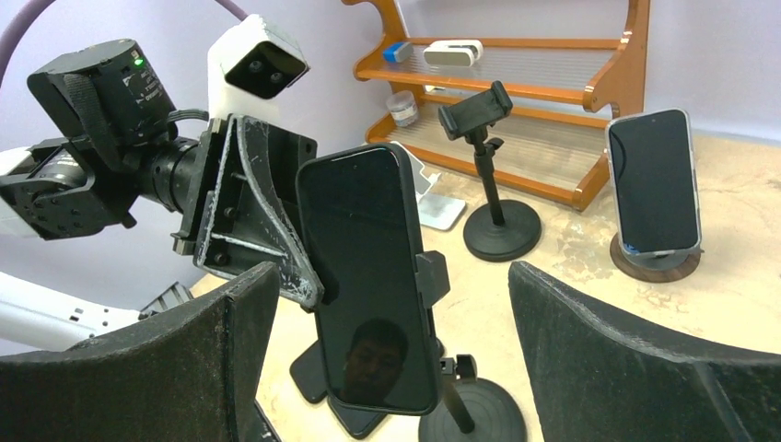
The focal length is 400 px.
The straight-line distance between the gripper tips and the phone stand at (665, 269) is 17.1 inches.
